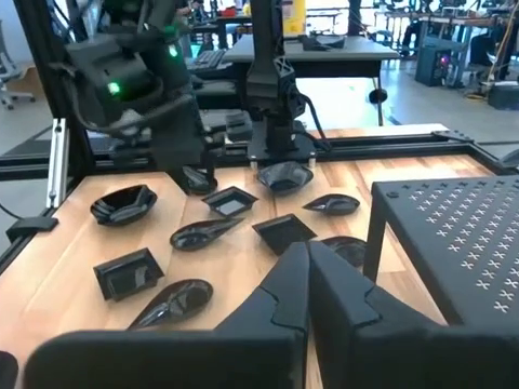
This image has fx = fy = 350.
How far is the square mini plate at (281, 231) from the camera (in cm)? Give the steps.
Actual size ≈ 5.9 cm
Opposite edges: (263, 241), (302, 221)
Apparent size = √((302 − 263)² + (241 − 221)²) = 44 px
Distance = focal length × actual size ÷ apparent size = 350 × 5.9 ÷ 44 = 46.9 cm
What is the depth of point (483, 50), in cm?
405.8
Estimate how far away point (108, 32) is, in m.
0.341
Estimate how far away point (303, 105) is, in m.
0.623
